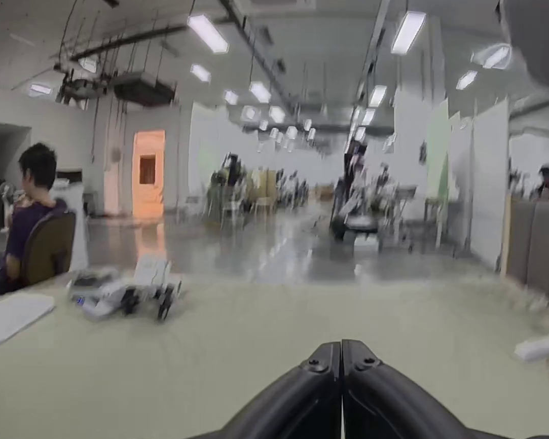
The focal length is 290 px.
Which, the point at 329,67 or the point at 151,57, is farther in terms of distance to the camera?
the point at 329,67

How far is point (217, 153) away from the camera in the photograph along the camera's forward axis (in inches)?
290.97

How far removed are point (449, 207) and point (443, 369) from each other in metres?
3.982

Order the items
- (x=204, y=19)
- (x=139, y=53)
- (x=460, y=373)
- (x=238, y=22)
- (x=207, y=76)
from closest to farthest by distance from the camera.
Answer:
1. (x=460, y=373)
2. (x=204, y=19)
3. (x=238, y=22)
4. (x=139, y=53)
5. (x=207, y=76)

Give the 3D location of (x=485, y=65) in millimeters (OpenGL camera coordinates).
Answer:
(5040, 3985, -5145)

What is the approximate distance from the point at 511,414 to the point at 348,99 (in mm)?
8403

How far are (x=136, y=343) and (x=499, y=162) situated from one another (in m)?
3.079

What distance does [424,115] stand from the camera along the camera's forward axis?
17.215 ft

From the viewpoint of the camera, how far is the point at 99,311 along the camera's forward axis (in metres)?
0.758

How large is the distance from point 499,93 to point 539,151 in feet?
6.874

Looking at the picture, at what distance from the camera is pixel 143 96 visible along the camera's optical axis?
6569 mm

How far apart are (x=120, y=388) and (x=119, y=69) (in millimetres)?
8257

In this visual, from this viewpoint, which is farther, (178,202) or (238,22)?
(178,202)

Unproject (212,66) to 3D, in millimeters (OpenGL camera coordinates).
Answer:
(-1839, 4021, -7046)

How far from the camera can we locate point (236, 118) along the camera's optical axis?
301.52 inches

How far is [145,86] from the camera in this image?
6.141 metres

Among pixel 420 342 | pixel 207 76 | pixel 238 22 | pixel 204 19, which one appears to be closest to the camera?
pixel 420 342

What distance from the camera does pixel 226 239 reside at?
14.982 feet

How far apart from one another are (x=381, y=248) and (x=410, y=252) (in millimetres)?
429

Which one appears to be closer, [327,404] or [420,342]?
[327,404]

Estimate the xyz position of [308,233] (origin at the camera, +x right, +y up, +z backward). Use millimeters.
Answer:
(578, -245, -4848)

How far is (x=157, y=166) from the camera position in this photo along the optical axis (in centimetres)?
717.0

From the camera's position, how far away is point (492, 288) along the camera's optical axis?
829 millimetres
